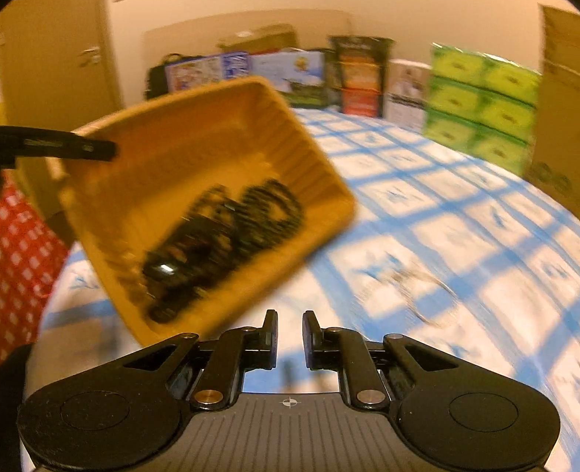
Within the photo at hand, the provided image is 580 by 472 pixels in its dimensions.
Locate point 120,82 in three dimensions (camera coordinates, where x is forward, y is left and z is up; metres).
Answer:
(1.250, 1.030, 0.952)

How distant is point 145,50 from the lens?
3.859 feet

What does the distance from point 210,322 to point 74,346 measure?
0.523 ft

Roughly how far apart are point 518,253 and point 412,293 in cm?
18.2

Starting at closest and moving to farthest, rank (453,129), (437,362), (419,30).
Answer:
(437,362) < (453,129) < (419,30)

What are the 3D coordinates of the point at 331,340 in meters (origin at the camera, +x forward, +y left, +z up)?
(0.091, -0.015, -0.037)

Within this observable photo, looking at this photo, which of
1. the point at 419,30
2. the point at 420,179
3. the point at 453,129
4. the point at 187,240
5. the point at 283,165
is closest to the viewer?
the point at 187,240

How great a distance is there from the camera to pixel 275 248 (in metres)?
0.276

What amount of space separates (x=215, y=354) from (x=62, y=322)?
0.276m

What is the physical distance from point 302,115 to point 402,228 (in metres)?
0.595

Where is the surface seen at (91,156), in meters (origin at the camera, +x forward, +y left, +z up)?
(0.182, 0.167, 0.070)

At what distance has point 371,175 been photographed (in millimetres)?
430

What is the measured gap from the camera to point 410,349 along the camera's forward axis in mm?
77

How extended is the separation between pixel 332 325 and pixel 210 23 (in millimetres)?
1752

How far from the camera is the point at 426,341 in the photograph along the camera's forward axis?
0.193 meters

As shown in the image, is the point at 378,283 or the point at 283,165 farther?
the point at 283,165

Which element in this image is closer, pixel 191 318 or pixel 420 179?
pixel 191 318

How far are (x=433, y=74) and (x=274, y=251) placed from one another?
0.575m

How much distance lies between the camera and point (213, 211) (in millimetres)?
273

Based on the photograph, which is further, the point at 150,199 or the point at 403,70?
the point at 403,70

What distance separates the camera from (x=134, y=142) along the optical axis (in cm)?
24.6

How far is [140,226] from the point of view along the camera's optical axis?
0.810ft

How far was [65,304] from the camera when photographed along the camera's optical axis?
0.235 meters
